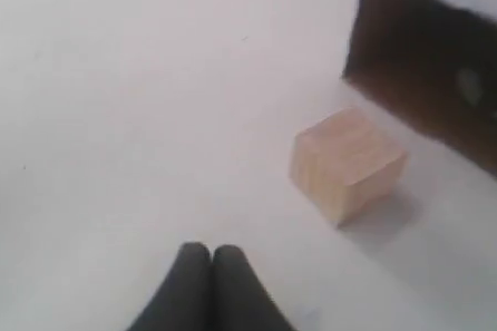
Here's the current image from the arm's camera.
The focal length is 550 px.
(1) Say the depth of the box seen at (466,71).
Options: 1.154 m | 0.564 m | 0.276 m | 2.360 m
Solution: 0.564 m
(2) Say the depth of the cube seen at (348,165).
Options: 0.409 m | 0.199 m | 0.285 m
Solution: 0.409 m
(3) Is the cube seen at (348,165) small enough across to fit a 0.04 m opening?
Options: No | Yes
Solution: No
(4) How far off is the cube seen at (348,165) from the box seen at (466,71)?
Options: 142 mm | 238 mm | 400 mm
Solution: 238 mm
